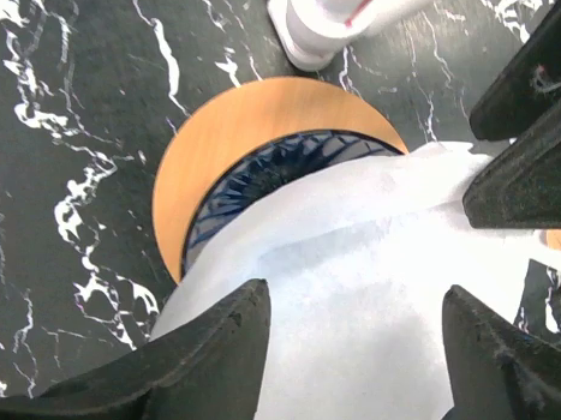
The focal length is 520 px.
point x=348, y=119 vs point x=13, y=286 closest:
point x=348, y=119
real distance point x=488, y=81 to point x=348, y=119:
188 millimeters
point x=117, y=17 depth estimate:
361 millimeters
